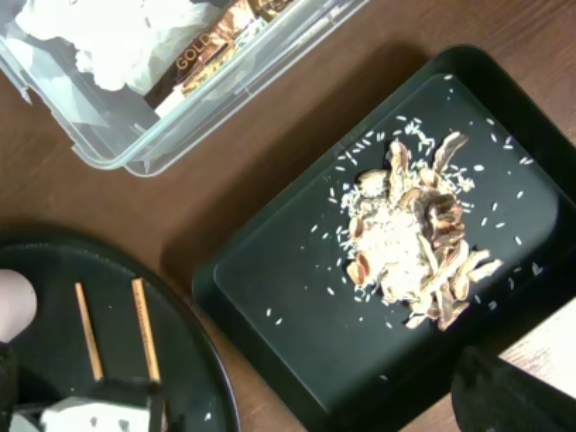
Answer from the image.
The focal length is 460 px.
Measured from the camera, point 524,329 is 0.344 m away.
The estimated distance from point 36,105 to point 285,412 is 0.342 m.
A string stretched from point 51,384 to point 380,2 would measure 0.427 m.
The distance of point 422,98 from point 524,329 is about 0.182 m.
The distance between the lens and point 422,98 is 0.364 m.
